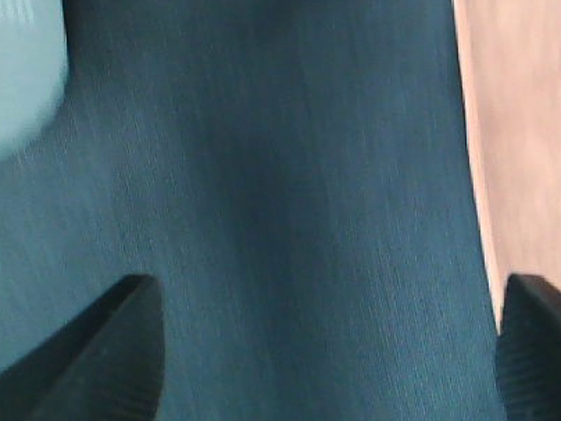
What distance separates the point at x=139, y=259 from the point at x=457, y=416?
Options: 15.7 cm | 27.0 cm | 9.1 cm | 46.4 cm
15.7 cm
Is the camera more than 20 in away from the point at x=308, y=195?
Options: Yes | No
No
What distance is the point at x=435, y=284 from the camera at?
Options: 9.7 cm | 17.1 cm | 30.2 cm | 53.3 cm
30.2 cm
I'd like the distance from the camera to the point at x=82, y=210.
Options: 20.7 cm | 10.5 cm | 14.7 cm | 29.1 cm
29.1 cm
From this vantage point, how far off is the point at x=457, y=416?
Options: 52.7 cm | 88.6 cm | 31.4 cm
31.4 cm
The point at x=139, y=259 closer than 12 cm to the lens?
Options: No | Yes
No
